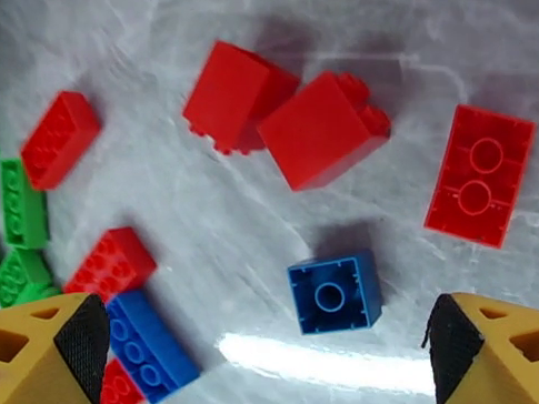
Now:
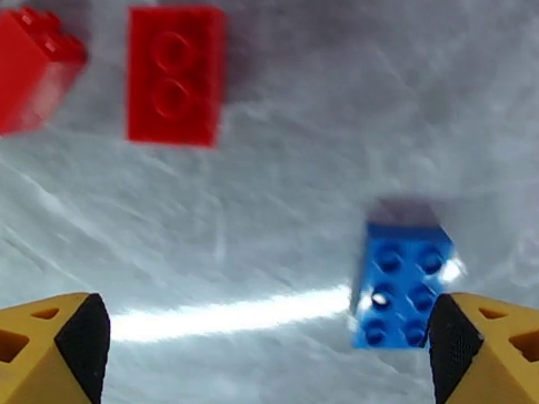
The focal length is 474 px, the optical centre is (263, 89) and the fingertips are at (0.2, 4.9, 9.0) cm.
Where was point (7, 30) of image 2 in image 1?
[325, 92]
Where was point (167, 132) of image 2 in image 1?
[462, 227]
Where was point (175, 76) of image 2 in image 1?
[484, 178]
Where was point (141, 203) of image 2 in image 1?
[402, 278]
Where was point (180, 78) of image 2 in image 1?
[488, 181]
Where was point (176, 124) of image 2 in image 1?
[472, 221]
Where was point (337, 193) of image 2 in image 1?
out of view
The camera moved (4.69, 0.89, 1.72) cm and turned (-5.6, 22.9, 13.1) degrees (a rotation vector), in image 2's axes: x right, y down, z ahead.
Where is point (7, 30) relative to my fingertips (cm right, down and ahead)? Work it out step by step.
In image 1: (325, 92)
Lens distortion: too large to triangulate
Estimated depth ≈ 15.7 cm
Right of the camera ≈ -9.7 cm
Down from the camera ≈ -2.2 cm
Offset = (right, down, depth) - fingertips = (-9.7, -2.2, 15.7) - (0.2, 4.9, 9.0) = (-9.9, -7.1, 6.7) cm
Is that point where the fingertips would close? no
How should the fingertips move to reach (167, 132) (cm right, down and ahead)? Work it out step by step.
In image 1: (462, 227)
Lens distortion: too large to triangulate
Estimated depth ≈ 16.0 cm
Right of the camera = (x - centre x) · depth / focal length = (167 - 263) · 16.0 / 474 = -3.2 cm
Down from the camera = (y - centre y) · depth / focal length = (132 - 89) · 16.0 / 474 = 1.5 cm
Offset = (right, down, depth) - fingertips = (-3.2, 1.5, 16.0) - (0.2, 4.9, 9.0) = (-3.4, -3.4, 7.0) cm
Is that point where the fingertips would close? no
